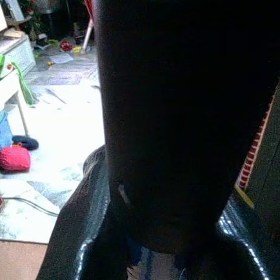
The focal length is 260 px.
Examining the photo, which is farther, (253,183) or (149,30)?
(253,183)

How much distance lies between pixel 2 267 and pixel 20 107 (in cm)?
75.0

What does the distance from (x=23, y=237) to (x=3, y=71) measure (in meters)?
0.724

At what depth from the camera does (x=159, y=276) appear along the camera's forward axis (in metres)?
0.073

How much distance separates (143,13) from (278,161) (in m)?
0.691

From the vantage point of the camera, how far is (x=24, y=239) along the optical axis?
940mm

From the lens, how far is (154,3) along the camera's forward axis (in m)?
0.042

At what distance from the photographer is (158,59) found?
4.7 cm

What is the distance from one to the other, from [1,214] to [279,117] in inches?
40.93

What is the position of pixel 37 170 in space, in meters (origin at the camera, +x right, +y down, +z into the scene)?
(-0.495, 0.145, 1.238)

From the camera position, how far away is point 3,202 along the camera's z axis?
42.11 inches

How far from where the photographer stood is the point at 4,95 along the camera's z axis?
113.8 centimetres

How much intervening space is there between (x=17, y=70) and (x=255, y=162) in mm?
1123

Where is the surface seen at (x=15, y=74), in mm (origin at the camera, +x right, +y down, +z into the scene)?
(-596, -318, 1222)

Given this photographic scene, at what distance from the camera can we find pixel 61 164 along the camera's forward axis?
126.5 cm

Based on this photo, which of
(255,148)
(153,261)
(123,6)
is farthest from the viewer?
(255,148)

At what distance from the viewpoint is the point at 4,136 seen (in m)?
1.319

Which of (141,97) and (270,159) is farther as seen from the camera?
(270,159)

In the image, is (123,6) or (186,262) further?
(186,262)

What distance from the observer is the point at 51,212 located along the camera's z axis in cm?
103.4

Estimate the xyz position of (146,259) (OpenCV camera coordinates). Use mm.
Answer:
(2, 30, 66)

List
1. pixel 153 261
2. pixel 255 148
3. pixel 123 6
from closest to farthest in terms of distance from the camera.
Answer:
pixel 123 6 → pixel 153 261 → pixel 255 148
